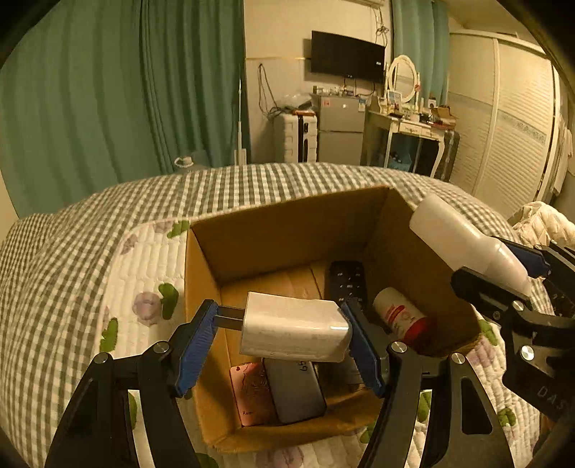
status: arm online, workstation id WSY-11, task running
I'd like the distance from the camera to the point located at (293, 331).
Answer: 8.8 centimetres.
Find the difference in distance from the camera, the point at (375, 84) versus the box located at (287, 234).
Answer: 130.3 centimetres.
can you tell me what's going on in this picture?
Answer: two black robot grippers are holding white objects over an open cardboard box with several small items in it, set on a bed in a room with green curtains and a wall-mounted tv.
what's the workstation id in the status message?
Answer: WSY-11
Under 30 centimetres from the camera, the point at (313, 188)? Yes or no?
Answer: No.
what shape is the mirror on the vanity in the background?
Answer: oval
